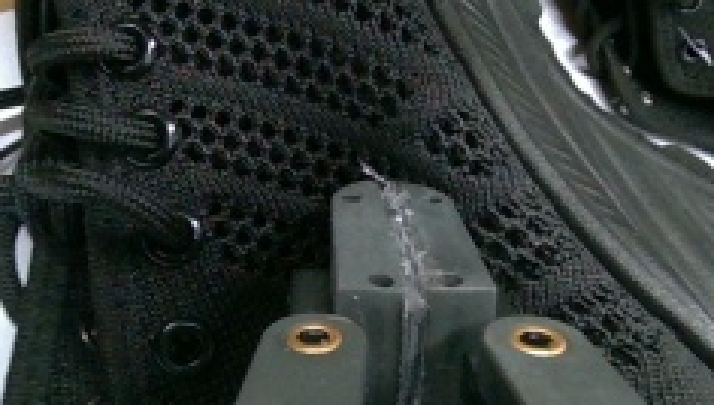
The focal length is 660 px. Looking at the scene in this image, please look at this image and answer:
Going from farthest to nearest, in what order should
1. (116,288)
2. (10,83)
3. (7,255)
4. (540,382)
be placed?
(10,83) > (7,255) > (116,288) > (540,382)

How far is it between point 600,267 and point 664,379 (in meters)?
0.02

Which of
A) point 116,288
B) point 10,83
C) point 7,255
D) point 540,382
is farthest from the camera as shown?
point 10,83

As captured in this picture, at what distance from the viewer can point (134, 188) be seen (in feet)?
0.36

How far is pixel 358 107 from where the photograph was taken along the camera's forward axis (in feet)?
0.41

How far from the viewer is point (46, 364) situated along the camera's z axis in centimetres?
12.1

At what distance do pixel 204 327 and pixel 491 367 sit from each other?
59 millimetres

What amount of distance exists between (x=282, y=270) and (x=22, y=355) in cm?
5.3

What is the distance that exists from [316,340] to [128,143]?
55 millimetres

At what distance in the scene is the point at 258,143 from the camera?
0.12 metres

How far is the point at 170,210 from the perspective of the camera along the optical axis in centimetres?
11.2

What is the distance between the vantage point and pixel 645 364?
110mm

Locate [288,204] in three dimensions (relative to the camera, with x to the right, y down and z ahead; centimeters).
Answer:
(-1.2, 0.0, 11.9)

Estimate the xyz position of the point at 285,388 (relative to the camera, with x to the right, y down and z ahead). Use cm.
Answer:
(-0.7, 1.9, 6.5)

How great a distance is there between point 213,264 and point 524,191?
0.188 feet

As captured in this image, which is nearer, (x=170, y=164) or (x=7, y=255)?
(x=170, y=164)

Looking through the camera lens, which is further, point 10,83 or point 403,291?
point 10,83

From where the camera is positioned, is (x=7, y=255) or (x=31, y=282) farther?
(x=7, y=255)

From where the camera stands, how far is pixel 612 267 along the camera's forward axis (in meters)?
0.12

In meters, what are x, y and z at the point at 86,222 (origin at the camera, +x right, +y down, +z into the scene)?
(-0.049, 0.004, 0.117)

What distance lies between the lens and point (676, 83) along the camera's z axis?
25.9 centimetres

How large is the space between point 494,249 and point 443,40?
41 millimetres

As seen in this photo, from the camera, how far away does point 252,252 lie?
0.383 feet
